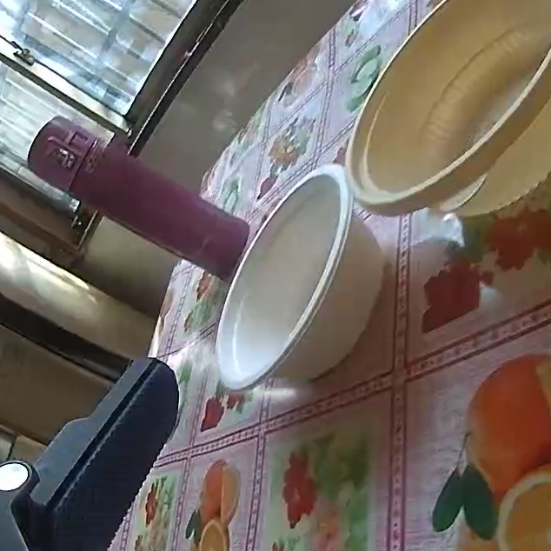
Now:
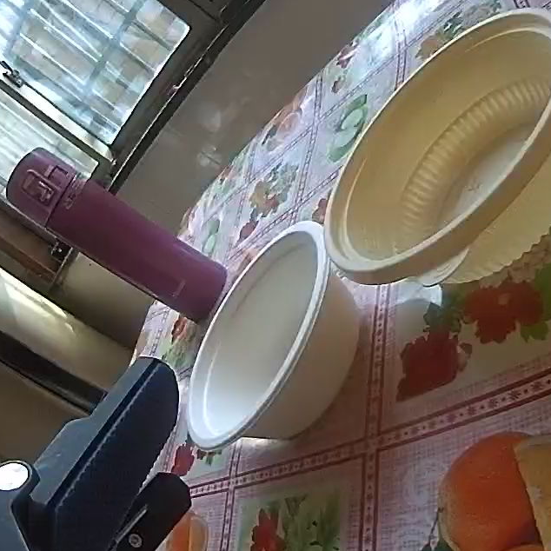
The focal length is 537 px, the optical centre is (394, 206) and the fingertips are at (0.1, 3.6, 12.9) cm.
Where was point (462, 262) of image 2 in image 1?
[479, 190]
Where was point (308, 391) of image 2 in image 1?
[334, 330]
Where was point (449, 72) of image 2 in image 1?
[460, 16]
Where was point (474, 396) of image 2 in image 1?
[497, 322]
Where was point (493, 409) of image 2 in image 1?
[515, 333]
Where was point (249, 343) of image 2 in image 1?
[275, 289]
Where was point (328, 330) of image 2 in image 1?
[352, 269]
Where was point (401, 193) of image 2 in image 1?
[419, 131]
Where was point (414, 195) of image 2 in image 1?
[431, 133]
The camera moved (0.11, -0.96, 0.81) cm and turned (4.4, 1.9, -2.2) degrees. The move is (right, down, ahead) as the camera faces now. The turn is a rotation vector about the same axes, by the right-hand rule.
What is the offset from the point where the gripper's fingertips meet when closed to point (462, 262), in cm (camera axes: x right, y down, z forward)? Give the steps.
In image 1: (479, 190)
Lens distortion: small
With the camera's turn undone = (479, 190) rotated by (-4.4, -1.9, 2.2) degrees = (461, 234)
Shift in y = 234 - 262 = -28 px
Pixels from centre = 234 - 206 = 28 px
Depth = (focal length × move down - pixels from centre × move ahead) / shift = (537 × (-0.96) - 28 × 0.81) / (-28) = (-515.52 - 22.68) / (-28) = -538.2 / (-28) = 19.2 cm
Right of the camera = (x - centre x) × depth / focal length = (462 - 394) × 19.2 / 537 = 2.4 cm
Down from the camera = (y - centre y) × depth / focal length = (262 - 206) × 19.2 / 537 = 2.0 cm
From the fingertips = (right, down, depth) - fingertips = (2.4, 2.0, 19.2) - (0.1, 3.6, 12.9) = (2.3, -1.6, 6.3) cm
Between the fingers? no
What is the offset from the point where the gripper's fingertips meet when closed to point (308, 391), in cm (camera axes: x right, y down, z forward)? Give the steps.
In image 1: (334, 330)
Lens distortion: too large to triangulate
Estimated depth ≈ 22.3 cm
Right of the camera ≈ -3.8 cm
Down from the camera ≈ 8.1 cm
From the fingertips = (right, down, depth) - fingertips = (-3.8, 8.1, 22.3) - (0.1, 3.6, 12.9) = (-3.9, 4.5, 9.4) cm
Between the fingers? no
